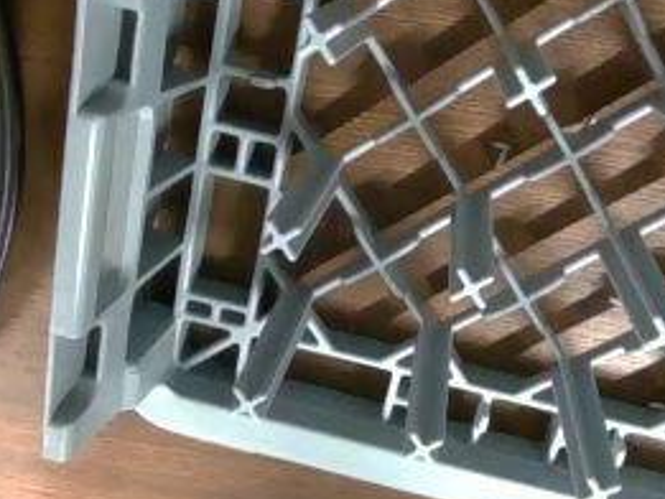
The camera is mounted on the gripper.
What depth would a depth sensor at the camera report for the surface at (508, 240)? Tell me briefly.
0.311 metres, roughly.

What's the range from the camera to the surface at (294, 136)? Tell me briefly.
Estimated at 0.301 metres.

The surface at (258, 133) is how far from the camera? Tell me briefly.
About 0.295 metres.

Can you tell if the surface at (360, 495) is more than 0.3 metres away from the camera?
Yep

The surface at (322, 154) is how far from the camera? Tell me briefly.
0.290 metres.

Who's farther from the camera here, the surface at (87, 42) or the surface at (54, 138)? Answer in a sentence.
That's the surface at (54, 138).

